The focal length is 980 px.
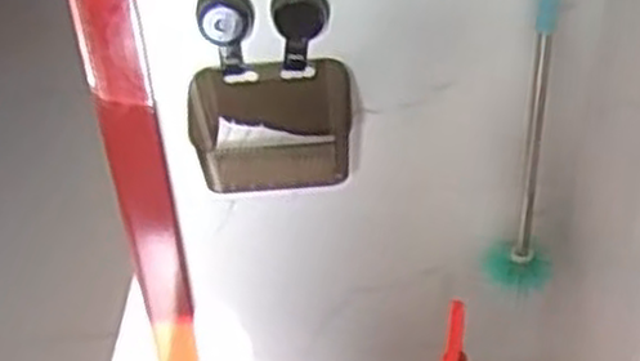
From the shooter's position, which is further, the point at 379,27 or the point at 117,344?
the point at 117,344

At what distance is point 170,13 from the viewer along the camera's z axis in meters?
1.048

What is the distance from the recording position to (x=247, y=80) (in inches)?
43.68

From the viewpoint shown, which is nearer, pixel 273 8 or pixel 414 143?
pixel 273 8

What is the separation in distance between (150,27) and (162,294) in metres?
0.443

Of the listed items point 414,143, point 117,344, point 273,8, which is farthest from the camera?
point 117,344

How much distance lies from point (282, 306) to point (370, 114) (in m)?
0.355

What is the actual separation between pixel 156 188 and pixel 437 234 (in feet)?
1.223

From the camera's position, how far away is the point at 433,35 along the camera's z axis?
1.090 m

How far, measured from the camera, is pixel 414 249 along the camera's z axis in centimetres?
132.2

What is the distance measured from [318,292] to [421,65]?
1.291ft

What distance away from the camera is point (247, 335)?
4.631 feet

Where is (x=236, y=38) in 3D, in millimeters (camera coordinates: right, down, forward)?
(-91, -155, 1068)

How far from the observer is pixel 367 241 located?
1.307 meters

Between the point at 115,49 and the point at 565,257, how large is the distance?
652 mm

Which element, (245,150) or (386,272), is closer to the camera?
(245,150)

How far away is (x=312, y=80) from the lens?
1.119 meters

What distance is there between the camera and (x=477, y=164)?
4.030 ft

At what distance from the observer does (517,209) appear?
48.85 inches

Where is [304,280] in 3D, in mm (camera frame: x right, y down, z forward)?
(-21, 136, 1347)

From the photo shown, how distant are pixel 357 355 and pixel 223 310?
21.6 centimetres

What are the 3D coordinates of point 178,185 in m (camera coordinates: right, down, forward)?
(-0.174, 0.005, 1.208)

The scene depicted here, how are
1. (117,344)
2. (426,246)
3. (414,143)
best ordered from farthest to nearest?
(117,344) → (426,246) → (414,143)
